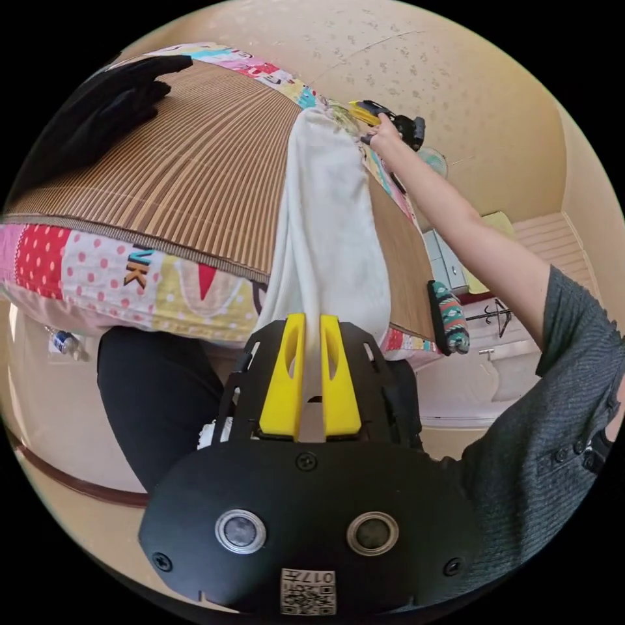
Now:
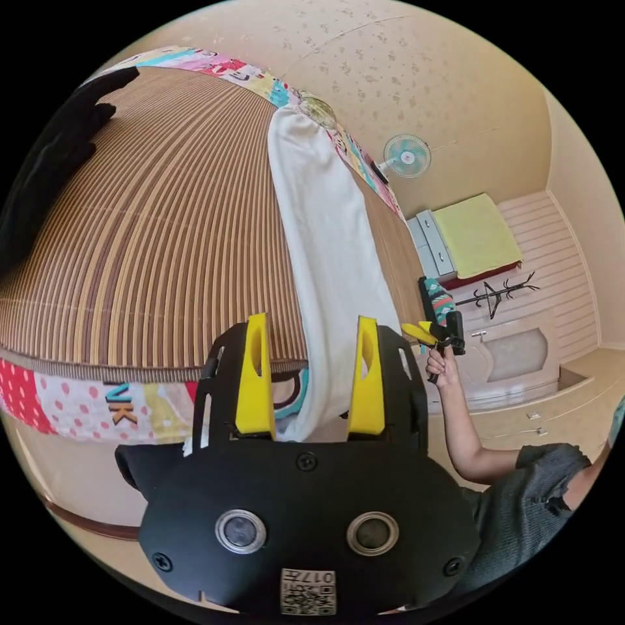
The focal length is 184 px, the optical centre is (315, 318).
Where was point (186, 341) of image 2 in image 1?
[209, 237]
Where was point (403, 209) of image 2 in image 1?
[419, 219]
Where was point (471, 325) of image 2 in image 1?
[480, 343]
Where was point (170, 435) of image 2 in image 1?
[167, 314]
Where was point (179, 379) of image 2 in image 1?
[196, 259]
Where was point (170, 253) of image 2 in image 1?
[212, 186]
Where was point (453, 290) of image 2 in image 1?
[465, 305]
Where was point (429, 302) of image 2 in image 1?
[436, 304]
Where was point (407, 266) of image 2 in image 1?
[416, 267]
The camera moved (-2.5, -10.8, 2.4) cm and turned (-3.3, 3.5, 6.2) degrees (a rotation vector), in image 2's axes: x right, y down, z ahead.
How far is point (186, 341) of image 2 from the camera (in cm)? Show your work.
Match in image 1: (209, 237)
Lens distortion: too large to triangulate
Depth by eye ≈ 14.0 cm
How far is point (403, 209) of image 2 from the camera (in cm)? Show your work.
Match in image 1: (419, 219)
Lens distortion: too large to triangulate
Depth by eye ≈ 183.1 cm
